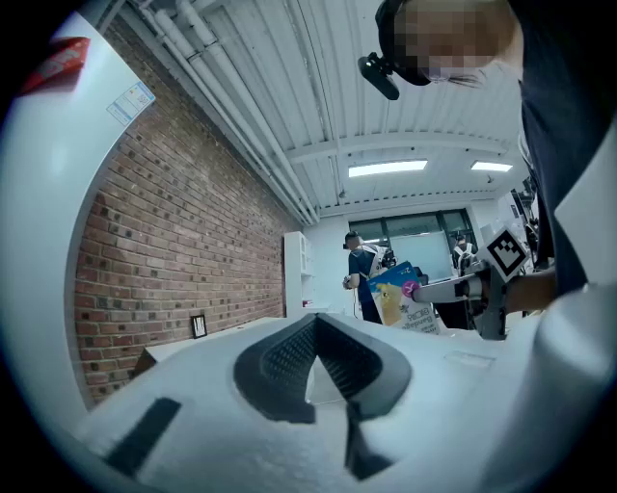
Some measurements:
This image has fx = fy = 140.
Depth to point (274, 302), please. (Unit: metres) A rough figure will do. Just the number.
1.83
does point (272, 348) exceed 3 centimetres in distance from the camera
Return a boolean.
True
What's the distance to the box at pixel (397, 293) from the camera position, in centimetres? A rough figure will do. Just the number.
22
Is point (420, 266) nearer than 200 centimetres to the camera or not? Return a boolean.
False
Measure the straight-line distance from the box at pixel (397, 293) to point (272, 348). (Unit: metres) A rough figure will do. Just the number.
0.23
